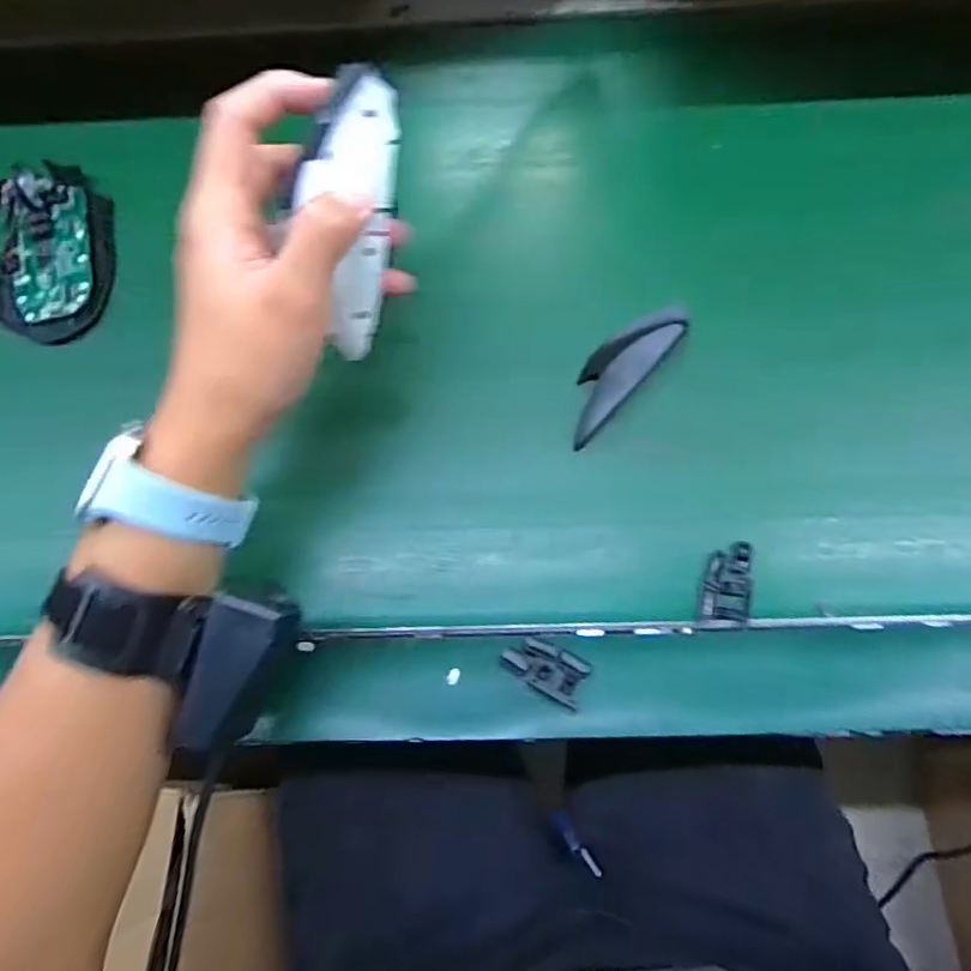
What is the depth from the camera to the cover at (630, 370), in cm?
37.9
